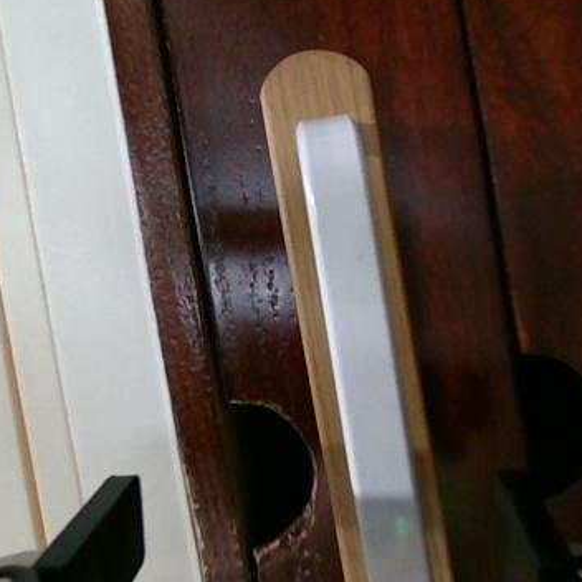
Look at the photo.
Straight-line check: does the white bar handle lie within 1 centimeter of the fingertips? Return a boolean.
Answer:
false
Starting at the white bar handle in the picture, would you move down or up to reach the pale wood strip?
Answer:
up
